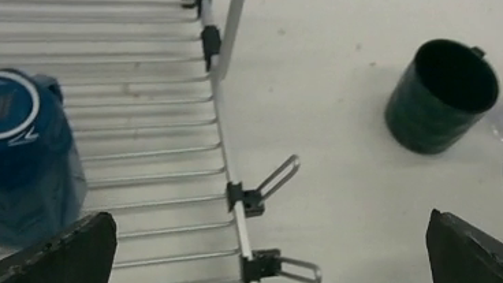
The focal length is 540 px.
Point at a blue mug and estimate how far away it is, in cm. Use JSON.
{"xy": [6, 152], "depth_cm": 28.6}
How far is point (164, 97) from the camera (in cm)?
51.0
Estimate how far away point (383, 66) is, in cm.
60.2
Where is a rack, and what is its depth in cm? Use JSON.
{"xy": [93, 4], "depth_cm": 54.4}
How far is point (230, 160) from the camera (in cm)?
41.4
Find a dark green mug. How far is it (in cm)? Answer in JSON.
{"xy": [449, 86], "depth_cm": 55.5}
